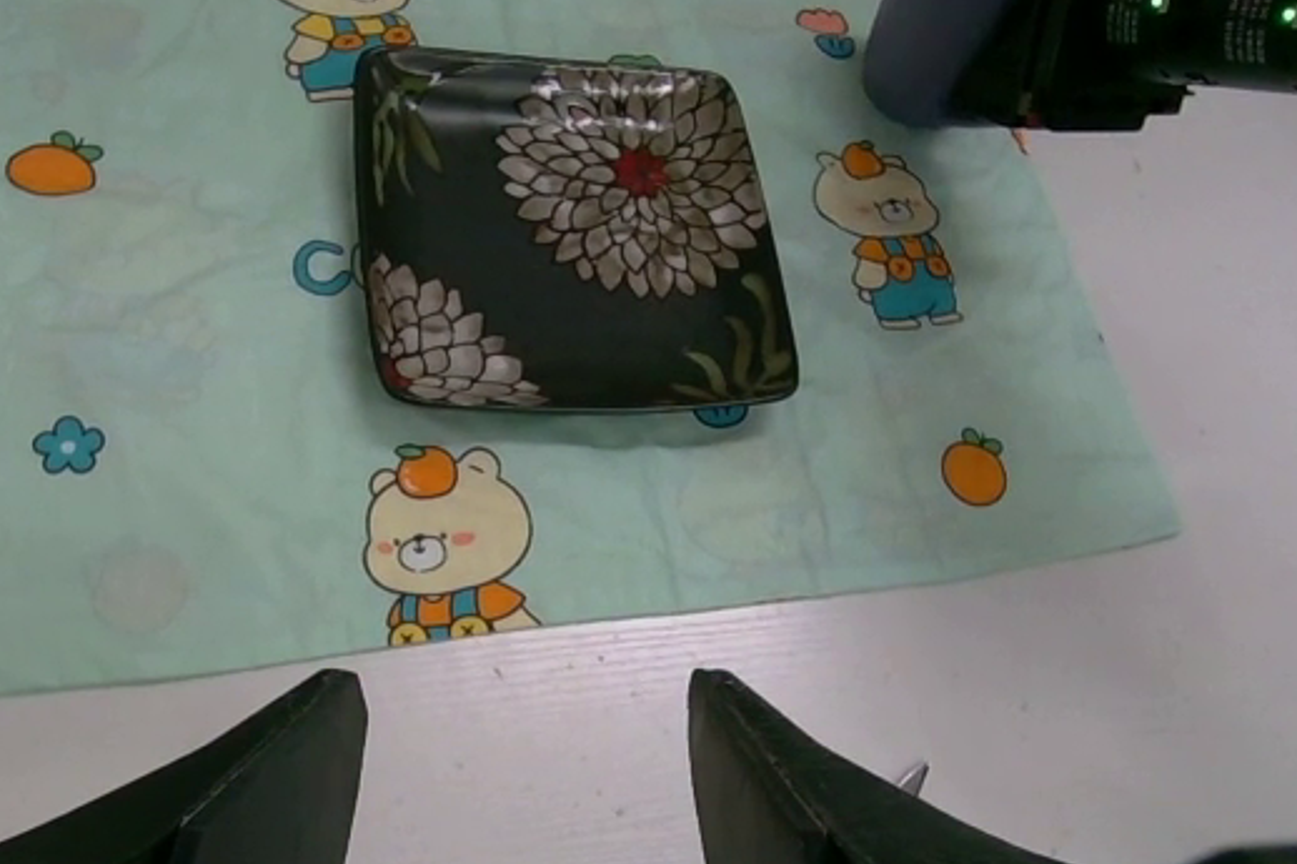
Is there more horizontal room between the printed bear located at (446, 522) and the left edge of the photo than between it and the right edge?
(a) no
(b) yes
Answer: (a)
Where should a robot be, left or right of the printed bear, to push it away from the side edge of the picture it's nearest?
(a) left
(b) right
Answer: (a)
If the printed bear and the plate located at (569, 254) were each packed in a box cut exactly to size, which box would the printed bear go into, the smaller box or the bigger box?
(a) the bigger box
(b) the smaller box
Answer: (b)
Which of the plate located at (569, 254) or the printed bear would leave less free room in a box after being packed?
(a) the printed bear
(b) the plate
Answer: (b)
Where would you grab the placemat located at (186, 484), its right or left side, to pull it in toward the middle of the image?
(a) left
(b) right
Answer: (b)
